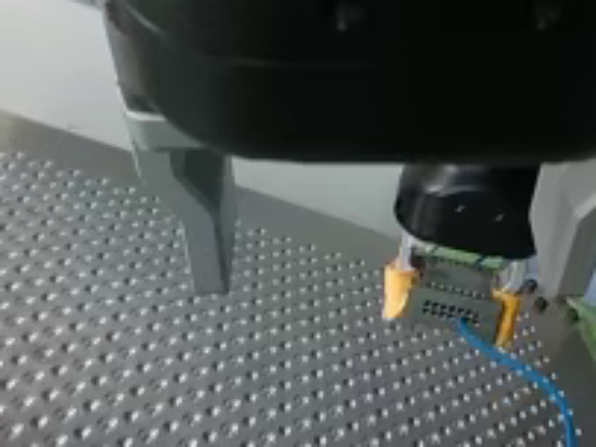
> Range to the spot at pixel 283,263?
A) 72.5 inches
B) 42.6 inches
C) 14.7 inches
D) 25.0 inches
D) 25.0 inches
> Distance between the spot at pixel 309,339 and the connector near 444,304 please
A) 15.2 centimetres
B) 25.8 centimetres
A) 15.2 centimetres
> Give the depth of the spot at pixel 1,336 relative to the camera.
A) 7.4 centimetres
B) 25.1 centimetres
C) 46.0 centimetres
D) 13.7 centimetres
C) 46.0 centimetres
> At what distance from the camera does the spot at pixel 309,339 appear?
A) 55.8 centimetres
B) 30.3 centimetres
A) 55.8 centimetres
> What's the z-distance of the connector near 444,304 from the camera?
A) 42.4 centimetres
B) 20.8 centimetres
A) 42.4 centimetres
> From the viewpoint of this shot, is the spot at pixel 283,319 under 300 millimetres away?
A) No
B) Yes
A) No
